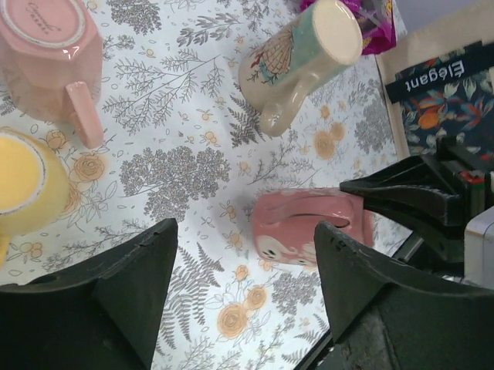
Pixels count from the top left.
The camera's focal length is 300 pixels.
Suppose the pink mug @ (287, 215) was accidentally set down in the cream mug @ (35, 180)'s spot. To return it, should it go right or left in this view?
right

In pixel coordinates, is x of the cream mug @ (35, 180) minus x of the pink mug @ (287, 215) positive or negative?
negative

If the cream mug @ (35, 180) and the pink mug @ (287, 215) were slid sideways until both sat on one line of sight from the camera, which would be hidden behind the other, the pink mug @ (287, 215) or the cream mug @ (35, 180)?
the pink mug

